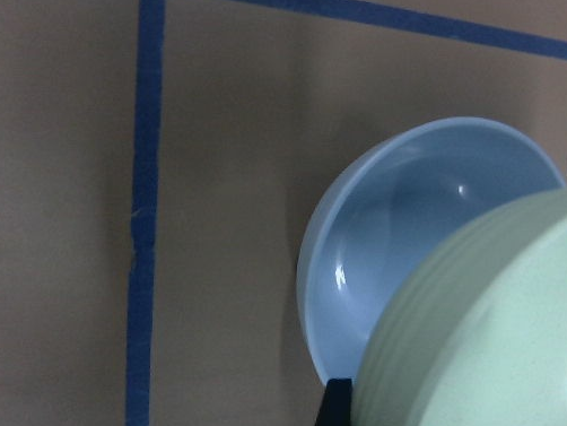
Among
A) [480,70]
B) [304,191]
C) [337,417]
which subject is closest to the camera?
[337,417]

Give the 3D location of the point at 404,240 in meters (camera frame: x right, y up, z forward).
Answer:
(0.060, -0.013, 0.256)

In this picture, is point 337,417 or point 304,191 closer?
point 337,417

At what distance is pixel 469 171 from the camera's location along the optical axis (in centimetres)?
24.1

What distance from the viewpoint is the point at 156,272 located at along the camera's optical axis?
0.23 m

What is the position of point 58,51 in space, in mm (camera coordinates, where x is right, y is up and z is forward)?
(-85, 61, 206)

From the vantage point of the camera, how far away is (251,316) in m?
0.24

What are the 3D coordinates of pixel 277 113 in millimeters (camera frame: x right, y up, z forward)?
(-3, 44, 235)

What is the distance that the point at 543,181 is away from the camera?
0.23 meters

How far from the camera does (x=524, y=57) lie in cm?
27.5

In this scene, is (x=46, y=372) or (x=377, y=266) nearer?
(x=46, y=372)

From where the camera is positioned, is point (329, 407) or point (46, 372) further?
point (46, 372)

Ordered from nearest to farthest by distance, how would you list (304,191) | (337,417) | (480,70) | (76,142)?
1. (337,417)
2. (76,142)
3. (304,191)
4. (480,70)

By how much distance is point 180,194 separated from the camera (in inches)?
8.93

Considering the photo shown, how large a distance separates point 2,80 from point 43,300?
0.09 metres

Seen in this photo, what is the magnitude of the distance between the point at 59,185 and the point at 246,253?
0.08 metres

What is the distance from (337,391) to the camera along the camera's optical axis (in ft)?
0.48

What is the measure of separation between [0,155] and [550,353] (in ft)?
0.67

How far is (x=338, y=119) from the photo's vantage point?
244 millimetres

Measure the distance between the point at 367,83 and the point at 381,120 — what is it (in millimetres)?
19

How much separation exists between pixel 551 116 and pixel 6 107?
0.27 m

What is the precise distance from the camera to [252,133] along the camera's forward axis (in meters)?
0.23
